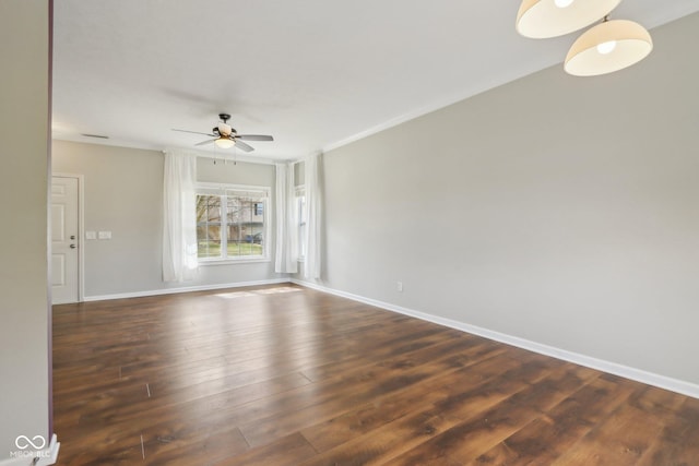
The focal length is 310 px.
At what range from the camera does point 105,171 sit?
550cm

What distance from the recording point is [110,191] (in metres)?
5.55

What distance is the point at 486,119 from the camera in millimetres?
3533

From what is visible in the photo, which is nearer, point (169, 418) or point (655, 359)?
point (169, 418)

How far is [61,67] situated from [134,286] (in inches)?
156

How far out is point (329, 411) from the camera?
2104 mm

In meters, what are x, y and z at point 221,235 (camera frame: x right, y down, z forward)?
(-2.72, 0.05, 6.68)

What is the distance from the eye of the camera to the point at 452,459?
167 centimetres

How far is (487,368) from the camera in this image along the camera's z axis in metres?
2.78

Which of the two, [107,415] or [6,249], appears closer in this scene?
[6,249]

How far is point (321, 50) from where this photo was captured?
281 centimetres

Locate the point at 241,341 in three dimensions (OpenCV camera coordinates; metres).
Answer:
(-1.19, 1.20, 3.48)

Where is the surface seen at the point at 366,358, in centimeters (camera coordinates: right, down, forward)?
(16, 120, 299)

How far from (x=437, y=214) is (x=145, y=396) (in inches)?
137

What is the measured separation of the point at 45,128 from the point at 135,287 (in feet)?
16.5

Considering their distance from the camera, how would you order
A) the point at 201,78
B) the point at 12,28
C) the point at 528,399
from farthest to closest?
the point at 201,78 → the point at 528,399 → the point at 12,28

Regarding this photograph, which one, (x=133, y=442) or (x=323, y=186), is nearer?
(x=133, y=442)

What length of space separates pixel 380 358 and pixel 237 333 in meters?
1.78

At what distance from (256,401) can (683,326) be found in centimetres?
320

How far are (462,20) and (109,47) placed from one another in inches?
116

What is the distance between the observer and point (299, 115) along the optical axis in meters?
4.37

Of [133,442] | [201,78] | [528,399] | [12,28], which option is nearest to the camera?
[12,28]

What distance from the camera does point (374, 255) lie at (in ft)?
16.7
